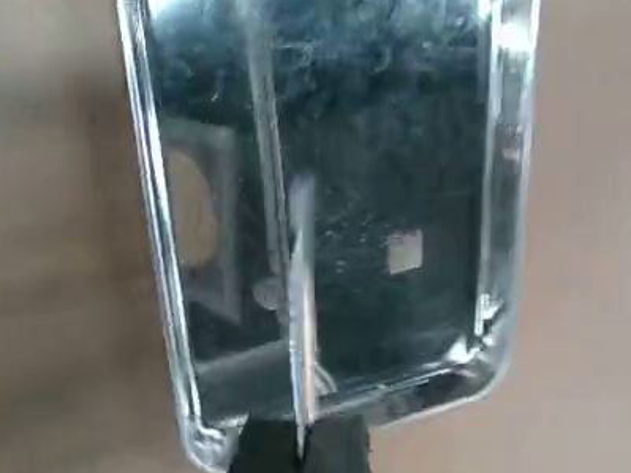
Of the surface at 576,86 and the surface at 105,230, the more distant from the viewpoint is the surface at 576,86.
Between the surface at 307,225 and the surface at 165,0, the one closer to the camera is the surface at 165,0.
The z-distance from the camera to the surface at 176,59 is 27.2 cm.
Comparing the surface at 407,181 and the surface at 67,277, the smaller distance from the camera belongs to the surface at 67,277.
